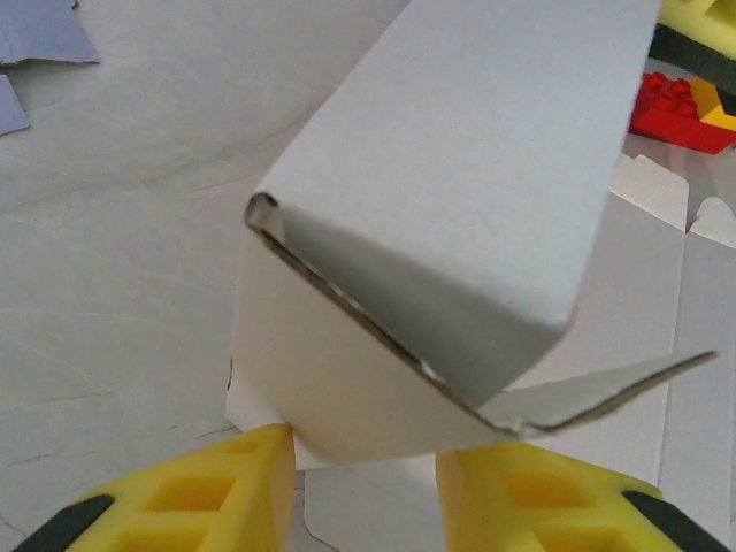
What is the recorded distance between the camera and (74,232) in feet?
0.553

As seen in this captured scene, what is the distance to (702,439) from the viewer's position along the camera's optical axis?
0.189 metres

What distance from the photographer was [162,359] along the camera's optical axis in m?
0.156

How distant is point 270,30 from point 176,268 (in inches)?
5.81

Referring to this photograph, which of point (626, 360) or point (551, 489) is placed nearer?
point (551, 489)

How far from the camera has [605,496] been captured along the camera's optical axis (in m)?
0.062

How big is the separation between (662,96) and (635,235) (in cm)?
9.2

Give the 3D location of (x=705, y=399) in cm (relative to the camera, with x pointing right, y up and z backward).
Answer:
(15.3, -5.4, -19.8)

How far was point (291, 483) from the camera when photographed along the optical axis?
0.295ft

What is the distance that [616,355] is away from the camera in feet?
0.650

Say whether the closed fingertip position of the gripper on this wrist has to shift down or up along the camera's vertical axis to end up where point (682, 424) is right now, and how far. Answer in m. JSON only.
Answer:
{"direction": "down", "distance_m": 0.028}

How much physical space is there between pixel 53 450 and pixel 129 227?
82 mm

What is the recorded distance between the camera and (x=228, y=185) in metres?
0.192

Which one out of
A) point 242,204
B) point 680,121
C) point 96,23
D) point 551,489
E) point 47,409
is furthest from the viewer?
point 680,121

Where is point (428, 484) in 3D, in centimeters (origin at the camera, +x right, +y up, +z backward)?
(2.3, -7.3, -15.7)

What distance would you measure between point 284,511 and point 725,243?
277 millimetres

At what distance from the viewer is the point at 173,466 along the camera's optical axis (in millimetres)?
72

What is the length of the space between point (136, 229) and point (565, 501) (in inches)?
6.61

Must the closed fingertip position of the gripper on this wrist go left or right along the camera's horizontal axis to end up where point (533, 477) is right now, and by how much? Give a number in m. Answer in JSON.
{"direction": "right", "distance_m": 0.026}

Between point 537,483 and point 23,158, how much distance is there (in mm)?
209

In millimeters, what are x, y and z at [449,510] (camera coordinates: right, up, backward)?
(16, -42, -82)

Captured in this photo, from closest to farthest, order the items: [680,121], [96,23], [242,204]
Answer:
[242,204], [96,23], [680,121]

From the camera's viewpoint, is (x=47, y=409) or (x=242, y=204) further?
(x=242, y=204)

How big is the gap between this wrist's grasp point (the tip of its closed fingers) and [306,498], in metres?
0.069

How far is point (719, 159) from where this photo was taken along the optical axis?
279mm

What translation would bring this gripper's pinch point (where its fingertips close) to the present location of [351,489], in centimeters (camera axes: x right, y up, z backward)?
(-0.4, -3.6, -5.9)

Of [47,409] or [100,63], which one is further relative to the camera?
[100,63]
